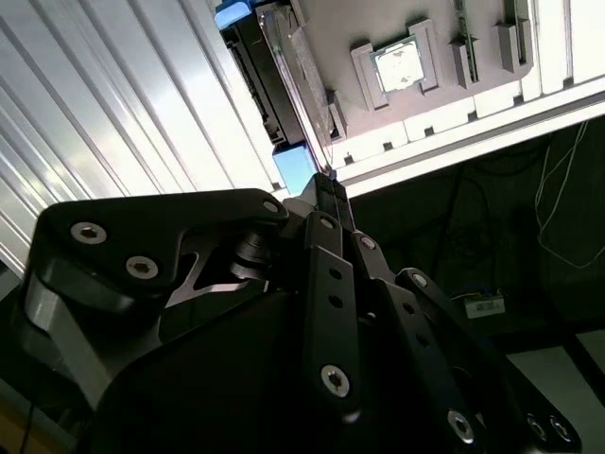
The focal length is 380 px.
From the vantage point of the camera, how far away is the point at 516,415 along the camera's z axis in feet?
0.270

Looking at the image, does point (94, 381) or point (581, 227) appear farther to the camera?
point (581, 227)

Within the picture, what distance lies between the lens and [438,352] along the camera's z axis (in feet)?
0.277

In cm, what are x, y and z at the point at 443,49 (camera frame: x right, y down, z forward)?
(11.7, -14.4, 30.5)

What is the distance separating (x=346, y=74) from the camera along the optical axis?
12.65 inches

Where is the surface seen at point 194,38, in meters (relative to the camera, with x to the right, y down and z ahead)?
(-0.093, -0.162, 0.322)

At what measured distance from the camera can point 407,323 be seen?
89mm

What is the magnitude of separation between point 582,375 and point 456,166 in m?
1.107

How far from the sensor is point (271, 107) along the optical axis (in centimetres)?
19.5

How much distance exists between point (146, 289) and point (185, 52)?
1.039 feet

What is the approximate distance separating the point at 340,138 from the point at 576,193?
1.339 m

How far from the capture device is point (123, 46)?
32.9 centimetres

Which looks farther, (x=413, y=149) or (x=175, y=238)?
(x=413, y=149)

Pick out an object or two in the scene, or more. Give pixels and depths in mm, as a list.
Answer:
- chip [397,64]: 304 mm
- disk [269,85]: 189 mm

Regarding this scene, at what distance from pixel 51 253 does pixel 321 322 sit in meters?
0.053

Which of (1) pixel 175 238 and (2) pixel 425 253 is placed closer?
(1) pixel 175 238

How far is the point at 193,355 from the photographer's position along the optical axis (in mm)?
65

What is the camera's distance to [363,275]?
112mm
